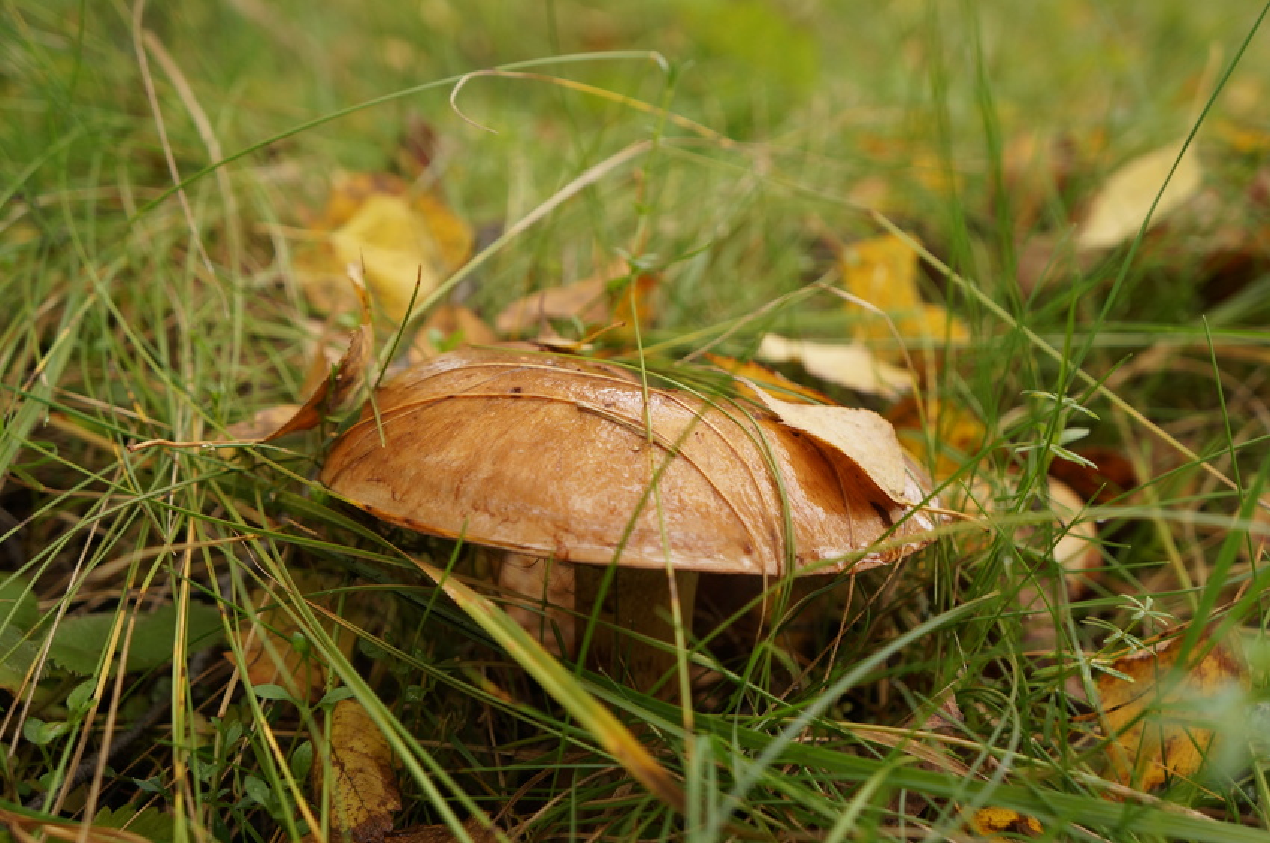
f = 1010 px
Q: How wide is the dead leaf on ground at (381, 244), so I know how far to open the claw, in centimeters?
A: 4.2 cm wide.
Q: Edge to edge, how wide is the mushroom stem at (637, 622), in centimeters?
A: 2.1 cm, roughly.
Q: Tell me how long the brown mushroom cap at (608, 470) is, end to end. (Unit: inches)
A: close to 3.6 in
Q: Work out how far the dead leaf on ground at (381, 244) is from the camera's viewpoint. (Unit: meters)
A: Around 0.282 m.
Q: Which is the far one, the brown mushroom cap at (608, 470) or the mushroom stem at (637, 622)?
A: I think the mushroom stem.
